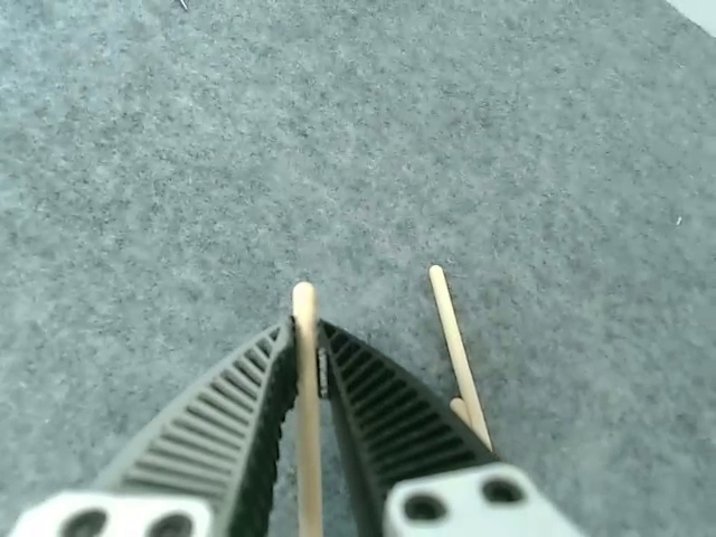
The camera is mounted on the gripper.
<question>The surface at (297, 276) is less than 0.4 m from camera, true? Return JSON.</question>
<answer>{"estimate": true}</answer>
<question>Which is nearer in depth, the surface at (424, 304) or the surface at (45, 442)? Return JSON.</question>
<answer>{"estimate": "surface at (45, 442)"}</answer>
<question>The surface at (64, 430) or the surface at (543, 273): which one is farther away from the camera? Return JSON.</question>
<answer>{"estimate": "surface at (543, 273)"}</answer>
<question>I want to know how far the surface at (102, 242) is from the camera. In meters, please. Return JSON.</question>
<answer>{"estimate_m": 0.178}</answer>
